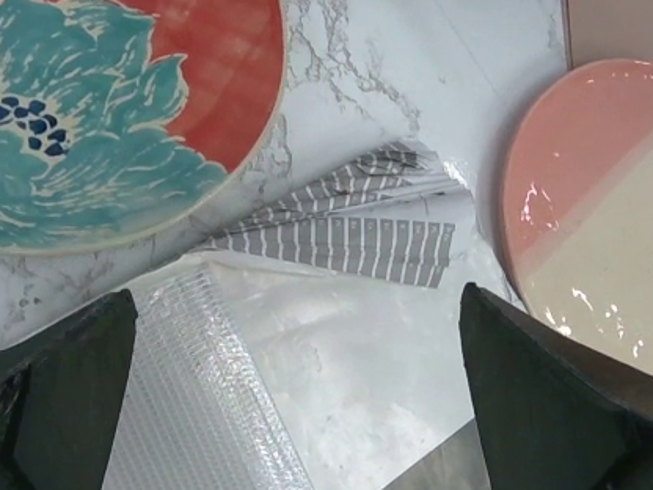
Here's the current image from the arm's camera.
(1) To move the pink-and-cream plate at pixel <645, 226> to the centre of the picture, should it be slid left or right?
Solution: Left
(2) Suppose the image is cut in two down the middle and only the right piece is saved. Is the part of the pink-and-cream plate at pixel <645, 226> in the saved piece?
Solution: Yes
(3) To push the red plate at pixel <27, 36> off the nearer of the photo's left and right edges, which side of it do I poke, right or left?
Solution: Right
